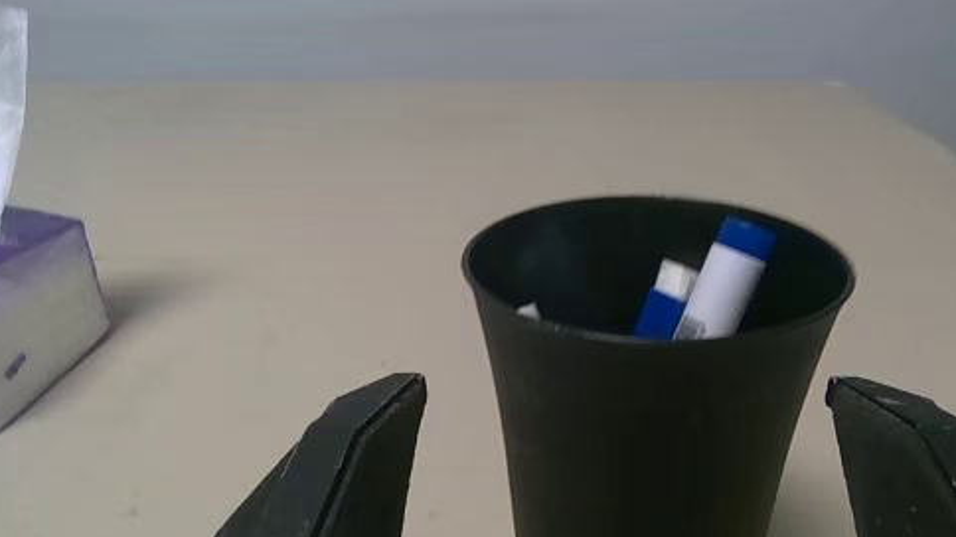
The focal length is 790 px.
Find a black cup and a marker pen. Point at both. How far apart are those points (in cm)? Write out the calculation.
Black cup: pixel (644, 443), depth ~ 15.4 cm
Marker pen: pixel (737, 259), depth ~ 18.5 cm
Gap in the image plane ~ 4.7 cm
Depth gap = 18.5 - 15.4 = 3.1 cm
Straight-line distance = sqrt(gap in the image plane**2 + depth gap**2) = sqrt(4.7**2 + 3.1**2) = 5.6 cm
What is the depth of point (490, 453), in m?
0.303
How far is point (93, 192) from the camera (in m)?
0.605
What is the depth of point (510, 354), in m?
0.157
